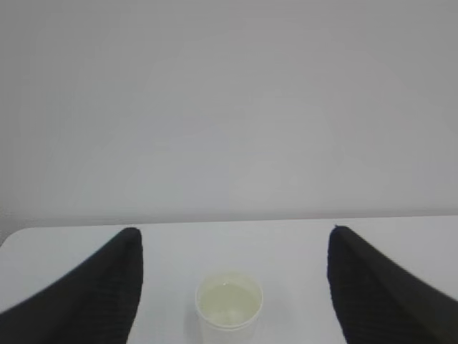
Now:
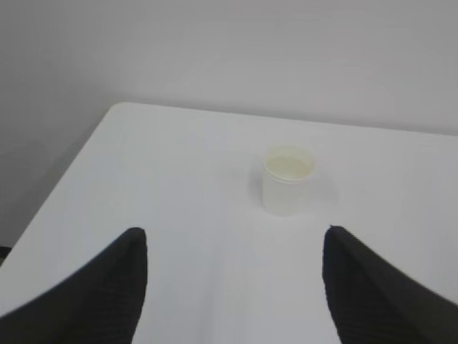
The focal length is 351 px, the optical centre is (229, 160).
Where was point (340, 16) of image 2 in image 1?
[261, 115]
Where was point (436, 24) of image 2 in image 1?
[358, 115]
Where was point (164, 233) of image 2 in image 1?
out of view
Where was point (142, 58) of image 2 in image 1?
[45, 177]
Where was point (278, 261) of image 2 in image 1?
out of view
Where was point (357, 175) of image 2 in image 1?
[310, 287]
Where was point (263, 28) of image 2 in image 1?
[182, 133]
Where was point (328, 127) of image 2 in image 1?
[269, 229]
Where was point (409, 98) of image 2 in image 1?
[346, 187]
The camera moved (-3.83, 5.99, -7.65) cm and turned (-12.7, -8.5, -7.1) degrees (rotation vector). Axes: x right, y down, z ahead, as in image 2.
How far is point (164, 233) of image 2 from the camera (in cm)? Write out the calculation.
In image 1: out of view, so can't triangulate
Depth: about 48.1 cm
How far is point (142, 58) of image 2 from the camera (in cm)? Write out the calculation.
In image 1: (45, 177)
Lens distortion: small
Without the rotation = (45, 177) rotated by (12.7, 8.5, 7.1) degrees = (108, 81)
Shift in x = 108 - 142 = -34 px
Pixels from centre = 108 - 229 = -121 px
Depth = (focal length * move right - pixels from centre * move ahead) / shift = (351 * (-3.83) - (-121) * (-7.65)) / (-34) = (-1344.33 - 925.65) / (-34) = -2269.98 / (-34) = 66.8 cm
